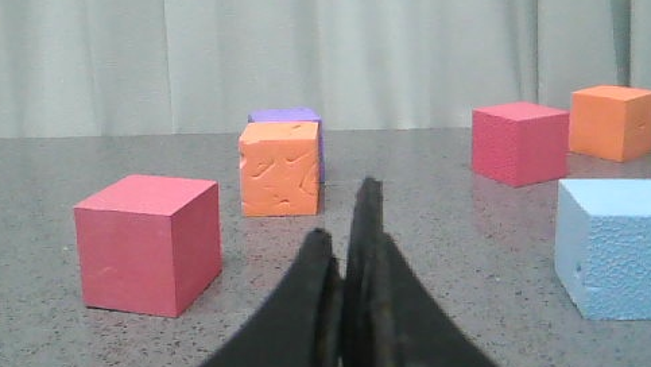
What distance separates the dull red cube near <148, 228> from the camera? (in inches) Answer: ~14.2 in.
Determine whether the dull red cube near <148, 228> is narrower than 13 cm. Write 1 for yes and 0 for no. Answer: 1
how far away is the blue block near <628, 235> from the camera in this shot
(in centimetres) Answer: ~34.8 cm.
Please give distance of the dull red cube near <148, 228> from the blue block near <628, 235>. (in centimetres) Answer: ~25.6 cm.
